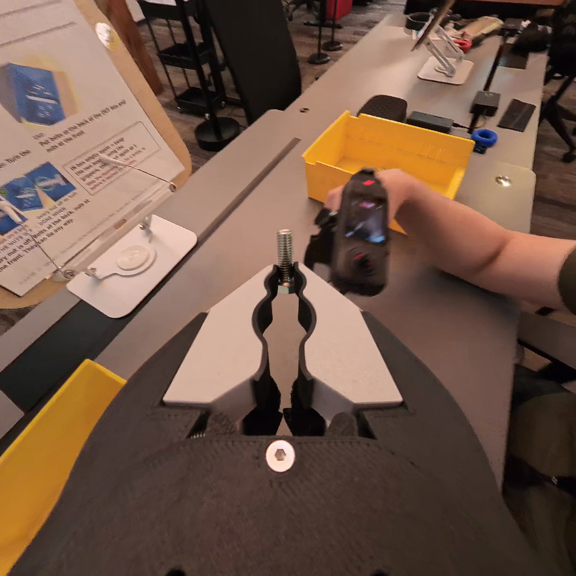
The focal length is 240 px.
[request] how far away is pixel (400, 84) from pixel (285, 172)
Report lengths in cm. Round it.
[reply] Around 70 centimeters.
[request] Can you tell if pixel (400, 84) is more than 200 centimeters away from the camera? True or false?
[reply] False.
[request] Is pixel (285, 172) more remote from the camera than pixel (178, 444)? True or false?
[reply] True.
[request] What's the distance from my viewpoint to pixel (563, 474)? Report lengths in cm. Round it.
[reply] Around 31 centimeters.
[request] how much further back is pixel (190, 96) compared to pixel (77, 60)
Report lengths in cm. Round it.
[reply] Around 193 centimeters.
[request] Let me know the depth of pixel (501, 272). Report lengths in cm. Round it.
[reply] Around 37 centimeters.
